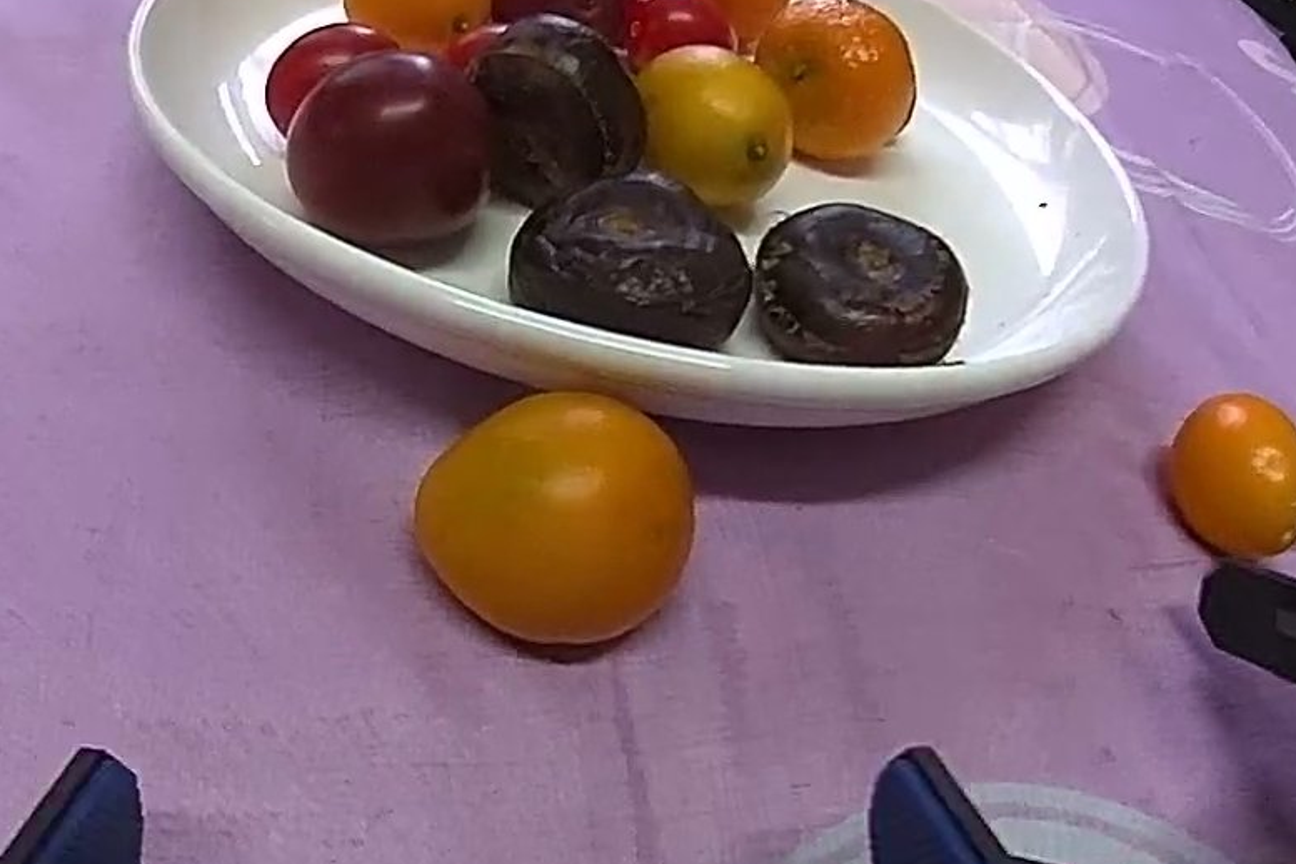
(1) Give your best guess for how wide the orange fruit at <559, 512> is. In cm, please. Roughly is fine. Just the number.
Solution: 4
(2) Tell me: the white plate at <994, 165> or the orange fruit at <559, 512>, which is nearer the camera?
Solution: orange fruit
